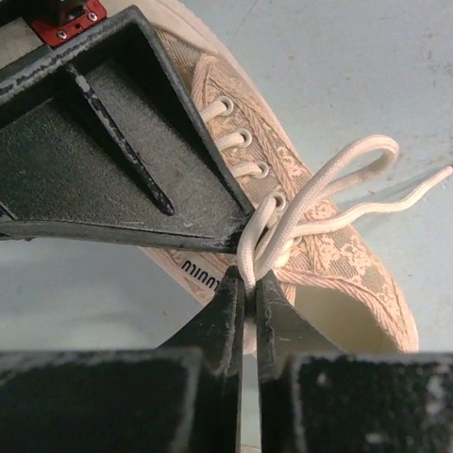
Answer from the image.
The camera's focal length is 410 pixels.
Query: Assuming x increases rightward, does the shoe at x=341, y=288 have a smaller x-coordinate than the image's centre pixel?
Result: no
Query: In a per-half count of items, which half's total, left or right, does the shoe at x=341, y=288 not add to?
Result: left
